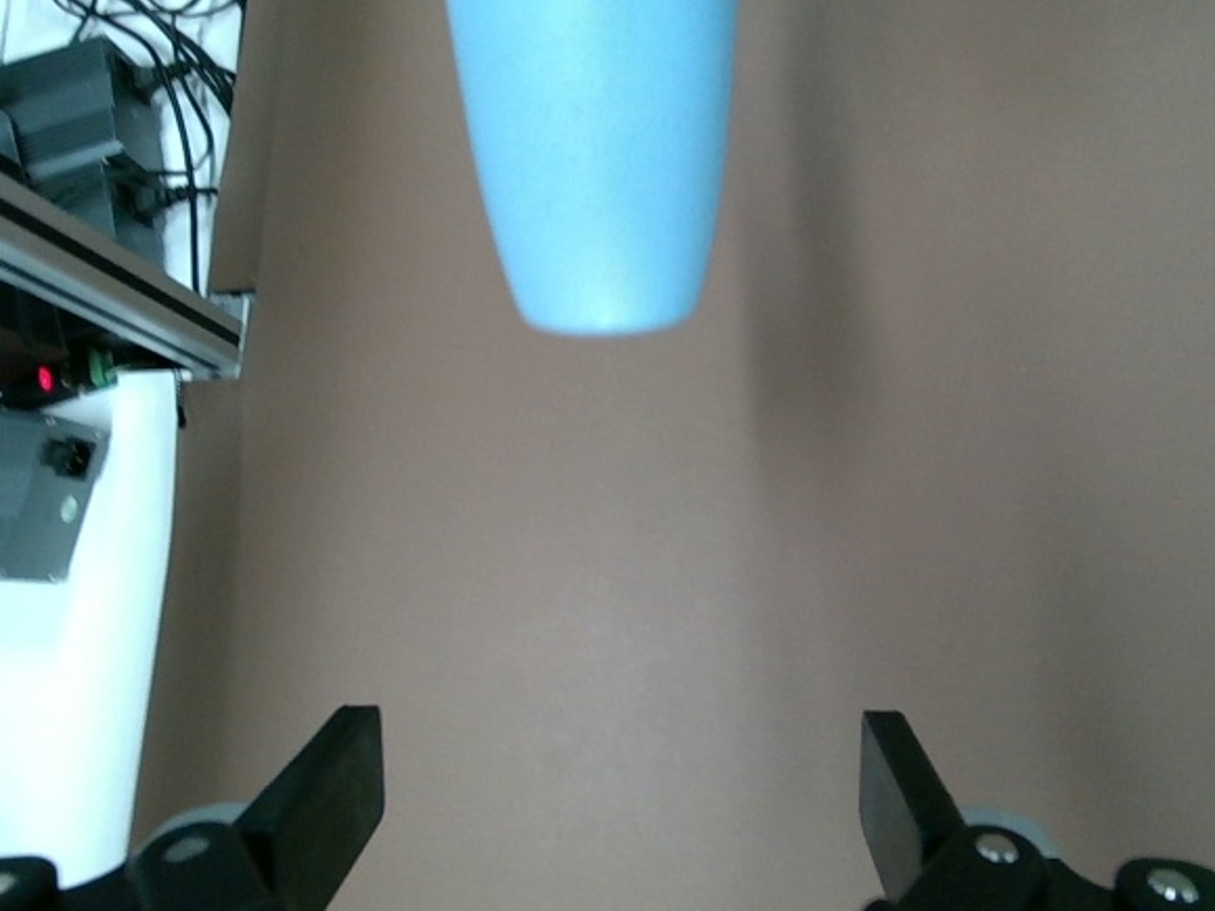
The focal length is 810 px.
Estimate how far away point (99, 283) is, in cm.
50.7
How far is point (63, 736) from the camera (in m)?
0.576
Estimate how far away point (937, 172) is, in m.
0.632
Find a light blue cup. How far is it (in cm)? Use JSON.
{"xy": [593, 11], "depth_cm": 20.7}
